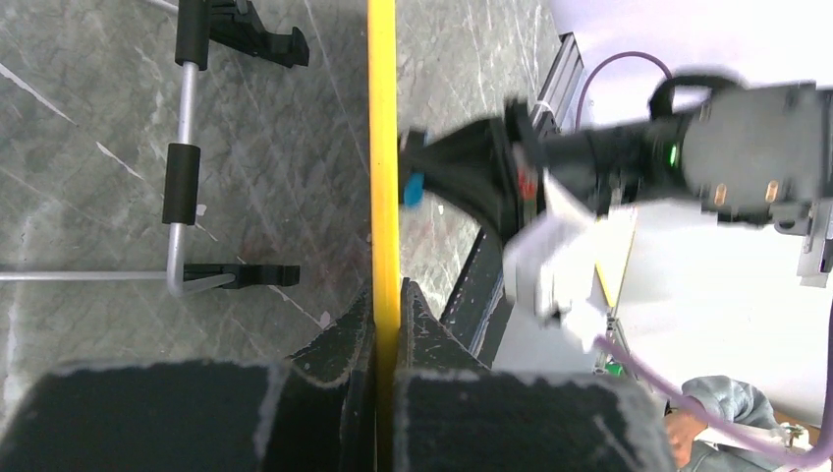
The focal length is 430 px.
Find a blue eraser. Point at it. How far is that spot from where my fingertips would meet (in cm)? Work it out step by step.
Where the fingertips would meet: at (398, 288), depth: about 14.9 cm
Blue eraser: at (412, 194), depth: about 31.9 cm
Forward = object depth - fingertip depth = 31.9 - 14.9 = 17.0 cm
Right of the fingertips: about 0.4 cm
Down from the fingertips: about -5.1 cm
Straight-line distance = sqrt(forward^2 + right^2 + down^2) = sqrt(17.0^2 + 0.4^2 + (-5.1)^2) = 17.8 cm
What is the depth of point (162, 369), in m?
0.034
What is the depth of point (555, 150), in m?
0.274
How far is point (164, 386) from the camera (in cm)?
3.3
